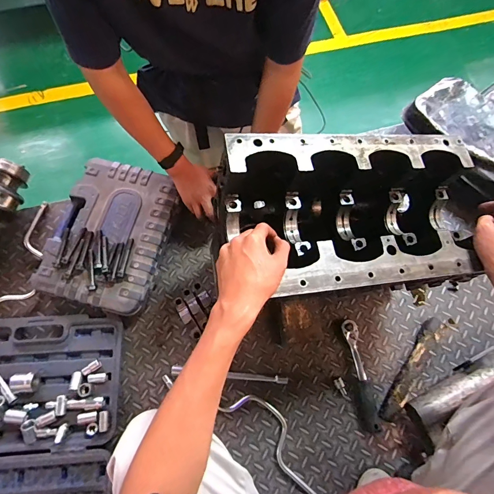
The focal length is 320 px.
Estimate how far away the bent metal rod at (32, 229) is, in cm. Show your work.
Edges: (45, 201), (39, 259)
Actual size across the view: about 15.7 cm
Size in pixels = sqrt((45 - 39)^2 + (259 - 201)^2) = 58 px
Distance from the camera = focal length * actual size / size in pixels = 320 * 15.7 / 58 = 86.6 cm
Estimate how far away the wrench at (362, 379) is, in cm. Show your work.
Edges: (349, 319), (372, 433)
Actual size across the view: about 27.5 cm
Size in pixels = sqrt((372 - 349)^2 + (433 - 319)^2) = 116 px
Distance from the camera = focal length * actual size / size in pixels = 320 * 27.5 / 116 = 75.9 cm
